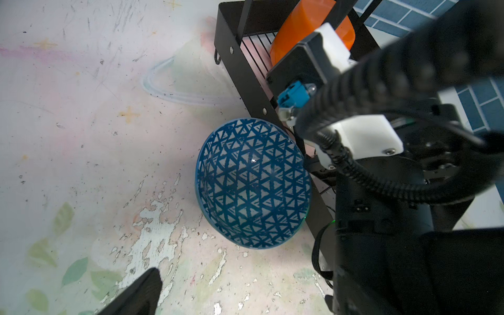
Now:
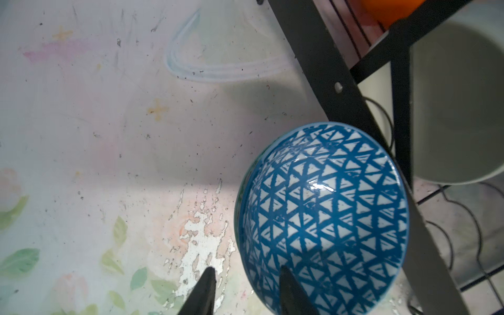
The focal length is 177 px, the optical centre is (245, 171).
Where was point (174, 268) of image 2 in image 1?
[122, 257]
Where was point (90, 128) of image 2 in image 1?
[54, 119]
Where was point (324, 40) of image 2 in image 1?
[255, 84]
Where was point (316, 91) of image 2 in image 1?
[253, 116]
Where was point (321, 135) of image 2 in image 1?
[253, 127]
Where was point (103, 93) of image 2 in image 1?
[76, 93]
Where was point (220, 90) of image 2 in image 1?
[185, 109]
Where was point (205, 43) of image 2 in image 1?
[176, 77]
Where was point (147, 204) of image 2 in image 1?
[102, 192]
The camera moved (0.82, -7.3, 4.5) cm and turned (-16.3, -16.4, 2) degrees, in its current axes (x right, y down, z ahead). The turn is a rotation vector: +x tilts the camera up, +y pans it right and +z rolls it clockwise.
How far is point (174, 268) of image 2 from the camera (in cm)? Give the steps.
Same point in image 1: (122, 257)
Lens distortion: small, but non-square pixels can throw off triangulation
Depth: about 19.9 cm
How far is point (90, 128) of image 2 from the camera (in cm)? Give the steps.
Same point in image 1: (54, 119)
Lens distortion: small
Without the rotation = (54, 119) rotated by (16.3, 16.4, -2) degrees = (124, 83)
Shift in y = 83 - 128 = -45 px
Pixels from centre = 83 - 171 = -88 px
Depth = (focal length * move down - pixels from centre * move ahead) / shift = (177 * (-7.3) - (-88) * 4.5) / (-45) = (-1292.1 - (-396)) / (-45) = -896.1 / (-45) = 19.9 cm
